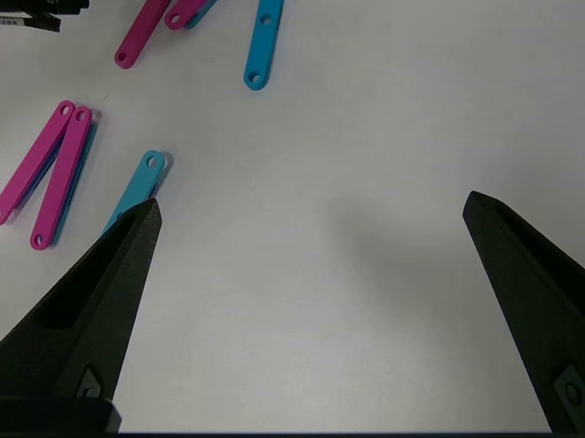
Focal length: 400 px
Give me the depth of the spot at <397, 68>. No need to be exact. Write numbers in words. Eleven inches
Give me the depth of the spot at <365, 398>. No need to be exact. Write numbers in words. Ten inches
Let me know the depth of the spot at <2, 63>. No need to be exact. Write numbers in words. Sixteen inches
Give me the depth of the spot at <517, 355>. No need to be exact. Write numbers in words. Nine inches
Is it the spot at <496, 216> or the spot at <397, 260> that's farther from the camera? The spot at <397, 260>
What's the z-distance of the spot at <518, 166> from the camera? No need to be exact. Write numbers in words. Ten inches
